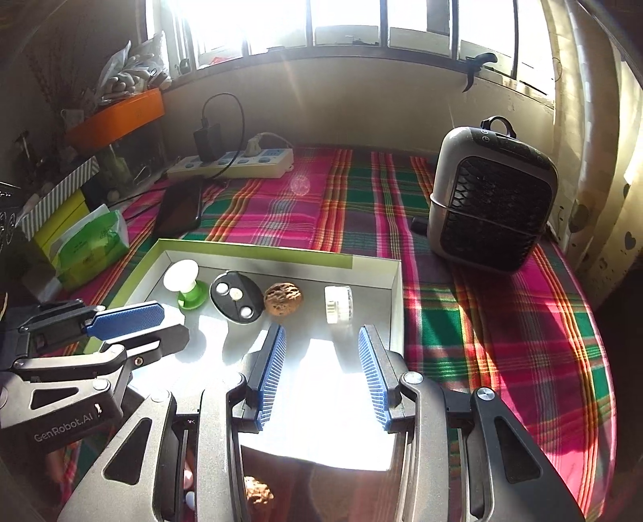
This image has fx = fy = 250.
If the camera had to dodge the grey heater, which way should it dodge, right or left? left
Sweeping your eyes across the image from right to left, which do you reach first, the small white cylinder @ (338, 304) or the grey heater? the grey heater
